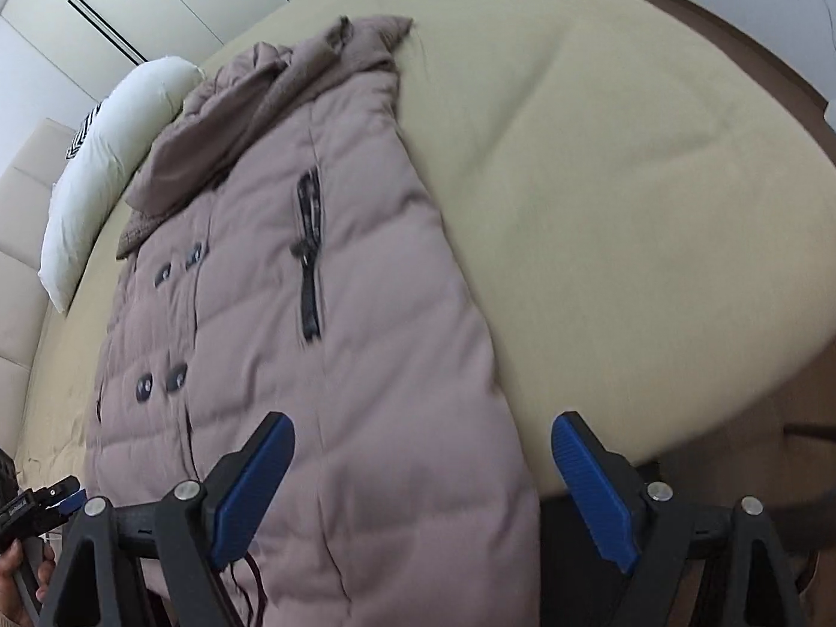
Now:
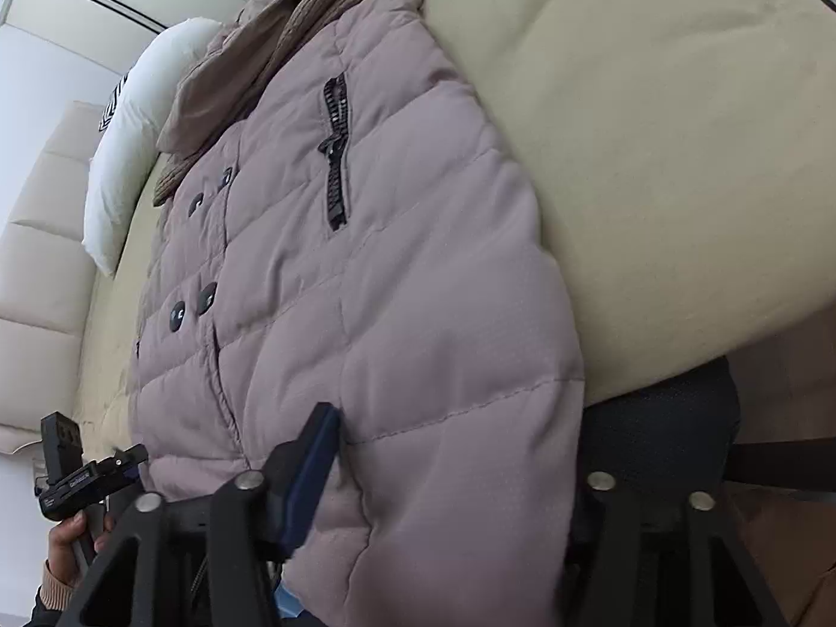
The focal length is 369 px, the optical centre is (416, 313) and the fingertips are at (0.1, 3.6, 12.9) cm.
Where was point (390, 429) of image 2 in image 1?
[368, 528]
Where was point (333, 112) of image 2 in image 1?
[306, 213]
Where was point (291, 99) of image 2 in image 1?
[265, 186]
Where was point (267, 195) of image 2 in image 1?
[240, 287]
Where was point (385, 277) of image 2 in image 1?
[361, 400]
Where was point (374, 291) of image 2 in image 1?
[350, 414]
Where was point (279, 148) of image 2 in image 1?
[254, 242]
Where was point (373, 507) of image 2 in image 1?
[352, 586]
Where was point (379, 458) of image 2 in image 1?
[357, 550]
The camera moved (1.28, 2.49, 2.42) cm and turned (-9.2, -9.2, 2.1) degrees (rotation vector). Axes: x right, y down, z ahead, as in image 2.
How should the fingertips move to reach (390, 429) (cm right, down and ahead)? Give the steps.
Same point in image 1: (368, 528)
Lens distortion: too large to triangulate
Estimated depth ≈ 11.2 cm
Right of the camera ≈ -0.8 cm
Down from the camera ≈ 3.7 cm
Offset = (right, down, depth) - fingertips = (-0.8, 3.7, 11.2) - (0.1, 3.6, 12.9) = (-0.9, 0.1, -1.7) cm
Between the fingers? yes
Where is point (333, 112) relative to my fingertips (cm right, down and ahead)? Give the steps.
Same point in image 1: (306, 213)
Lens distortion: too large to triangulate
Estimated depth ≈ 19.4 cm
Right of the camera ≈ -5.0 cm
Down from the camera ≈ -12.1 cm
Offset = (right, down, depth) - fingertips = (-5.0, -12.1, 19.4) - (0.1, 3.6, 12.9) = (-5.1, -15.7, 6.5) cm
Between the fingers? no
